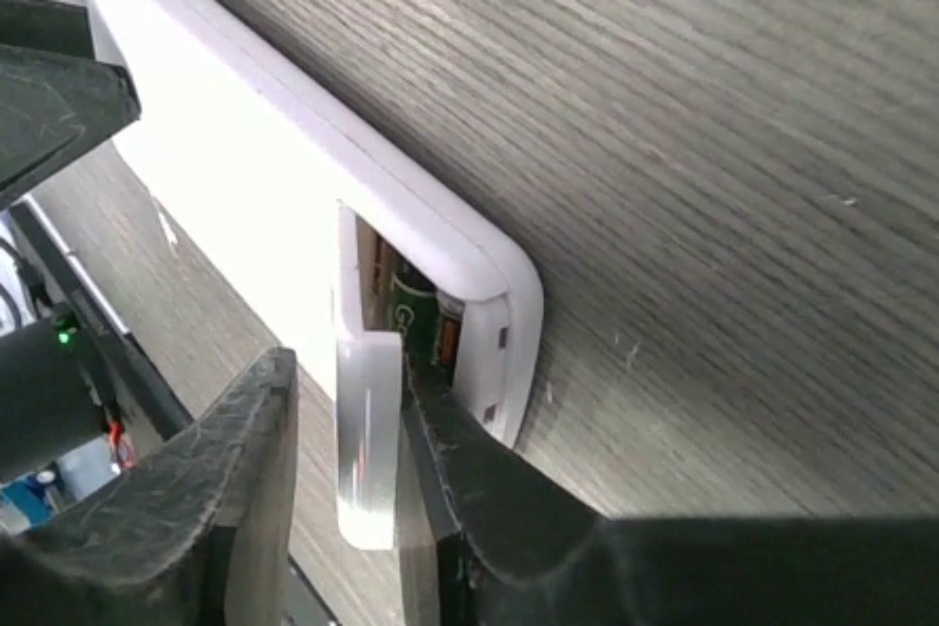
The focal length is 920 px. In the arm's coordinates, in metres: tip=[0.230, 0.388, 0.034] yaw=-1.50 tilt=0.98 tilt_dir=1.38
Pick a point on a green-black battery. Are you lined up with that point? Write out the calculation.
Green-black battery: at (411, 286)
Spot straight below the gripper: (453, 314)
Error right in the image ~ 0.003 m
Error up in the image ~ 0.015 m
Image right, in the arm's axes = (cos(yaw), sin(yaw)) = (cos(-1.50), sin(-1.50)) = (0.071, -0.997)
Image up, in the arm's axes = (-sin(yaw), cos(yaw)) = (0.997, 0.071)
Move = error right * image right + error up * image up = 0.003 * (0.071, -0.997) + 0.015 * (0.997, 0.071) = (0.015, -0.002) m
Target = tip + move = (0.230, 0.388) + (0.015, -0.002) = (0.245, 0.386) m
Length of the move = sqrt(0.015**2 + (-0.002)**2) = 0.015 m
Lined up (within 0.02 m)? 0.015 < 0.02, so yes
